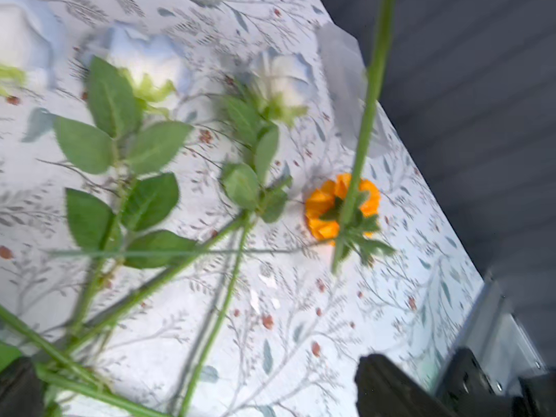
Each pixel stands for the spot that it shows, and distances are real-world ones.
Determine the distance from pixel (89,67) to pixel (438,99). A rough figure will do. Answer: Approximately 57 centimetres.
Can you tell how far pixel (438,99) is from the camera? A rough figure will do. Answer: Close to 64 centimetres.
From the camera's point of view, is pixel (420,46) or pixel (89,67) farther away? Answer: Pixel (420,46) is further away.
Please give distance of pixel (420,169) from pixel (199,158). A rough figure will do. Answer: Approximately 49 centimetres.
How far is pixel (420,46) from pixel (525,379)? A rough figure will do. Answer: About 47 centimetres, straight-line.
What's the distance to pixel (382,337) from the camera position? A rough figure will do. Answer: 41 centimetres or so.
